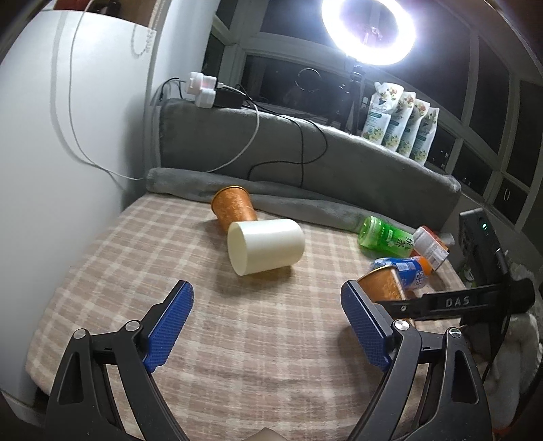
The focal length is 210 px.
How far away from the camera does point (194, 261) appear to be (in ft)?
0.946

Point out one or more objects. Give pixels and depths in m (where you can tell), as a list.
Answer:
- green bottle (385,236): 0.370 m
- orange cap (425,265): 0.289 m
- white wall (68,136)
- white cup (265,246): 0.261 m
- grey rolled blanket (305,204): 0.429 m

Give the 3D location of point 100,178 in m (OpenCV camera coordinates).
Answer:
(-0.329, -0.094, 0.307)

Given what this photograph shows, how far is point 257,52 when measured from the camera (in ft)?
2.755

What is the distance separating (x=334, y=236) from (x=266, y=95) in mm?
984

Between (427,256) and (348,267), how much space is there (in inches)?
7.54

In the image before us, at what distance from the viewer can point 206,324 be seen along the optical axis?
21.2 cm

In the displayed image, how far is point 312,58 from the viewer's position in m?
0.838

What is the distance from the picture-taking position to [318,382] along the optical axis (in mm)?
173

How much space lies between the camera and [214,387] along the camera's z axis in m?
0.153

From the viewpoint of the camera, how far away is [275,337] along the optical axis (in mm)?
217

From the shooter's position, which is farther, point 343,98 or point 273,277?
point 343,98

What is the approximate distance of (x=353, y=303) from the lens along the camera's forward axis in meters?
0.096

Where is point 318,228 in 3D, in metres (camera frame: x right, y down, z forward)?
(0.108, 0.006, 0.435)

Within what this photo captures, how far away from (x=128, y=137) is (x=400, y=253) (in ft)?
2.097

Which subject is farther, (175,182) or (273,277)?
(175,182)

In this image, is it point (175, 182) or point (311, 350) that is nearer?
point (311, 350)

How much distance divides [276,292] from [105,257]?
10.35 inches
